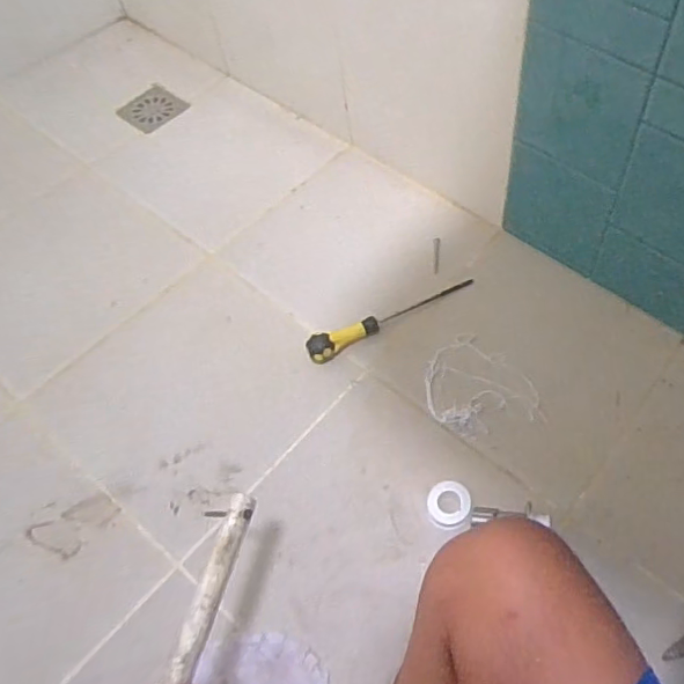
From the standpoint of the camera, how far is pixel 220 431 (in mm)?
851

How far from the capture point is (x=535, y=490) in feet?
2.431

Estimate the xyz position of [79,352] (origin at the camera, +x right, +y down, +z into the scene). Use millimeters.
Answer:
(-384, 12, 1052)

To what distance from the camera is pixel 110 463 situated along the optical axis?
2.726 ft

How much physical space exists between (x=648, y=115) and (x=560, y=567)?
46.3 cm

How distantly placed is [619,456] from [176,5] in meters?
1.077

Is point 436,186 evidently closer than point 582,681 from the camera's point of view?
No

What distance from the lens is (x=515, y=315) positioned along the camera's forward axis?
2.857 ft

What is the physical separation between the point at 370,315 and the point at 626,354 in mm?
347

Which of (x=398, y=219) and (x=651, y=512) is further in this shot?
(x=398, y=219)

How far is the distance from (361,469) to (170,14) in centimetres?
96.0

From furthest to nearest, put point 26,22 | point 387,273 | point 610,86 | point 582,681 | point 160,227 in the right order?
1. point 26,22
2. point 160,227
3. point 387,273
4. point 610,86
5. point 582,681

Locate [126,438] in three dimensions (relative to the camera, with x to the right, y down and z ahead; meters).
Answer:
(-0.260, 0.117, 0.869)

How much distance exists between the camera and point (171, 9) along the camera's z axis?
123.0 centimetres

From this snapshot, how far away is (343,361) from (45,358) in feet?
1.431

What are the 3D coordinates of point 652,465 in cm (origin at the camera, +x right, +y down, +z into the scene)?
(37.3, 14.9, 73.2)

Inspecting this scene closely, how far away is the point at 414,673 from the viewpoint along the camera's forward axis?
559 mm

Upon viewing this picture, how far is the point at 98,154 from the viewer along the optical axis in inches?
48.71

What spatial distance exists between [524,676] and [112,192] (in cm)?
102.4

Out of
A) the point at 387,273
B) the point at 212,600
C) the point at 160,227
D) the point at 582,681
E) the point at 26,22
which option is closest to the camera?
the point at 582,681

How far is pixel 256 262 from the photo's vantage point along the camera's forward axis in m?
0.973

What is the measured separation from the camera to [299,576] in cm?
73.3
